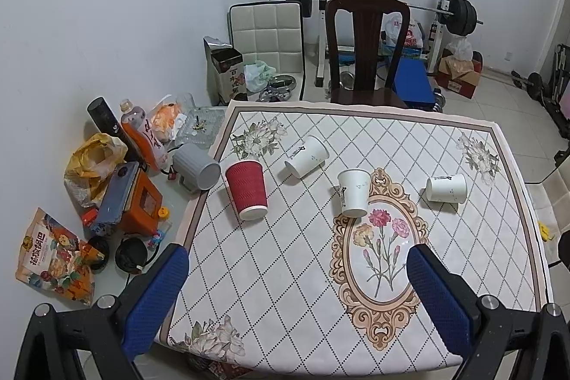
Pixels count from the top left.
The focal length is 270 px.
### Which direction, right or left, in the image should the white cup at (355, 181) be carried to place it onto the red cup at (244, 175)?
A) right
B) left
B) left

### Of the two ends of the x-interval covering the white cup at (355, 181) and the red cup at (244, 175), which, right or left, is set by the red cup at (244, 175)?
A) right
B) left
B) left

